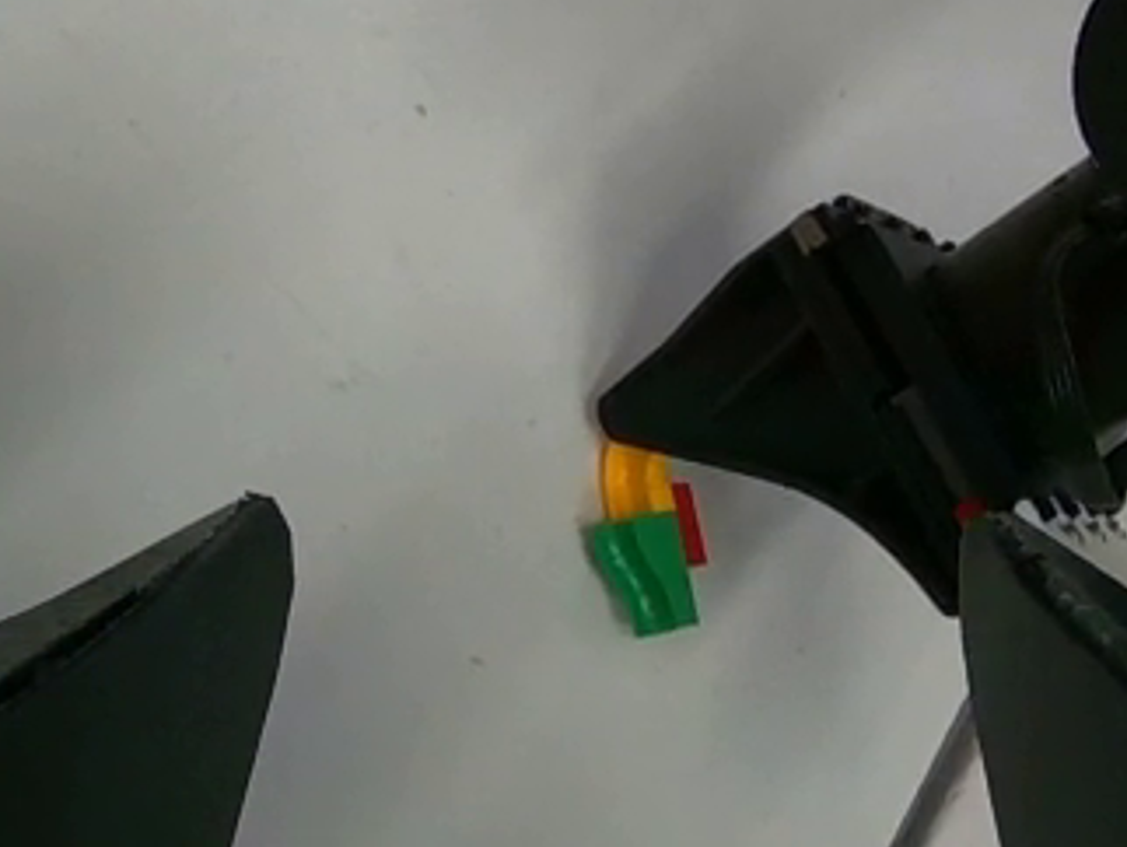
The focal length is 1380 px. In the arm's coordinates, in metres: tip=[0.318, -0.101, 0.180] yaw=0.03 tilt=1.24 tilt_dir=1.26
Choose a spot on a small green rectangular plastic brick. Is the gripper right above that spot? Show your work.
Small green rectangular plastic brick: pixel (635, 554)
Spot straight below the gripper: (44, 590)
Error right in the image ≈ 0.155 m
Error up in the image ≈ 0.017 m
Image right, in the arm's axes = (cos(yaw), sin(yaw)) = (cos(0.03), sin(0.03)) = (1.000, 0.030)
Image up, in the arm's axes = (-sin(yaw), cos(yaw)) = (-0.030, 1.000)
Move = error right · image right + error up · image up = 0.155 · (1.000, 0.030) + 0.017 · (-0.030, 1.000) = (0.154, 0.022) m
Goal = tip + move = (0.318, -0.101) + (0.154, 0.022) = (0.472, -0.079) m
Length of the move = √(0.154² + 0.022²) = 0.156 m
Lined up (within 0.02 m)? 0.156 ≥ 0.02, so no
